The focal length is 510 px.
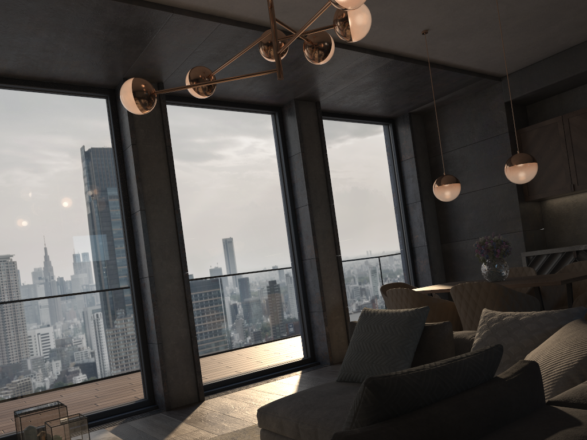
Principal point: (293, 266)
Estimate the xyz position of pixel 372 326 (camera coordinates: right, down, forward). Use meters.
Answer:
(0.46, 0.35, 2.93)

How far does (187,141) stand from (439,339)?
353cm

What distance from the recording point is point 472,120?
6.40 meters

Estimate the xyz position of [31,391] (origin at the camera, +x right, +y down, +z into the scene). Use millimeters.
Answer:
(-2150, 1027, 4150)

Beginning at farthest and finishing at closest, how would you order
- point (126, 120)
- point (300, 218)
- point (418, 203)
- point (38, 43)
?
point (418, 203) > point (300, 218) > point (126, 120) > point (38, 43)

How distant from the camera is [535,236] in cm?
616

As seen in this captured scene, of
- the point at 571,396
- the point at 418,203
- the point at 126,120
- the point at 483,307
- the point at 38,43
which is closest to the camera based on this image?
the point at 571,396

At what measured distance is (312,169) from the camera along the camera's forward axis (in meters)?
5.76

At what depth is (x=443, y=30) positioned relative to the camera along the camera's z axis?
4.56 meters

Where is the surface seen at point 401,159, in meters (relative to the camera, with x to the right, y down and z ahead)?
(1.49, -1.47, 6.96)

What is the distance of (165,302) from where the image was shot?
4.61 metres

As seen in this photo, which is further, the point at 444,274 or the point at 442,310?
the point at 444,274

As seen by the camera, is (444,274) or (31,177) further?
(444,274)

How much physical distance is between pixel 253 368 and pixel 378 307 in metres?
1.99

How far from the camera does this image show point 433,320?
152 inches

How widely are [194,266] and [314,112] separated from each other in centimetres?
230

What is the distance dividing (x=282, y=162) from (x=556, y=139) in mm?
3112

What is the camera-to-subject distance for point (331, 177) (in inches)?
247

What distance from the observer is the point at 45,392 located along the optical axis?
13.8 ft

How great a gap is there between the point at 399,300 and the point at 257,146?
266 centimetres

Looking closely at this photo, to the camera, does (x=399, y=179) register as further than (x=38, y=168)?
Yes

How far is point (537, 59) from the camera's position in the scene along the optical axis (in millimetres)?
5603

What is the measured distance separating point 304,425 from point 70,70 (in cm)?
358
